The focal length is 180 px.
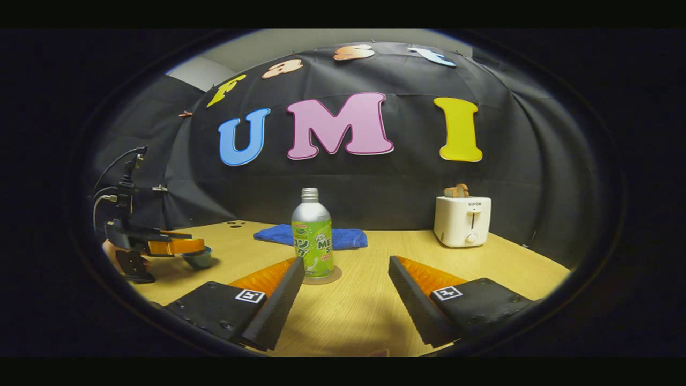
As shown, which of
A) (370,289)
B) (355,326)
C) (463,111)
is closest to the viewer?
(355,326)

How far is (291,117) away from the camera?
0.551m

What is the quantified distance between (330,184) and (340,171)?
0.191 ft

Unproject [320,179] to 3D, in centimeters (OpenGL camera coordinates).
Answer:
(-7.7, 6.7, -57.0)

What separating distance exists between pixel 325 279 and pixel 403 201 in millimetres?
385

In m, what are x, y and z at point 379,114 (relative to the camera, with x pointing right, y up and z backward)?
(0.117, 0.307, -0.492)

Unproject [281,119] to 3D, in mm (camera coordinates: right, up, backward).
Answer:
(-236, 334, -560)

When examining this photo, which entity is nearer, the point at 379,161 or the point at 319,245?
the point at 319,245

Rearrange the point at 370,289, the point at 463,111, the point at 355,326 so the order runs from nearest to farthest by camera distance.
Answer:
the point at 355,326 < the point at 370,289 < the point at 463,111

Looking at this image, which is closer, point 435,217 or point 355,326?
point 355,326

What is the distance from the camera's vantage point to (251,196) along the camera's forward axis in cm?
64.6

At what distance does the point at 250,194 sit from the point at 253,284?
2.150 feet

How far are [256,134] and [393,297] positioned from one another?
28.53 inches

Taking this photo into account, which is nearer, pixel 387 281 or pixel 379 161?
pixel 387 281

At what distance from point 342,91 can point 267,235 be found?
599 mm

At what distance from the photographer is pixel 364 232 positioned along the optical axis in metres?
0.549

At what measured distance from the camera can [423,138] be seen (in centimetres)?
48.1

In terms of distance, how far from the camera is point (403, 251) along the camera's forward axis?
1.229 feet

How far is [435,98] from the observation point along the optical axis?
443 millimetres

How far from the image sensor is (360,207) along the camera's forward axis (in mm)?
561

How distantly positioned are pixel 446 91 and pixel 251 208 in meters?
0.939

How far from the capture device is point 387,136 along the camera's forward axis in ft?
1.647

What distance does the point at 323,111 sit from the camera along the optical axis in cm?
52.3
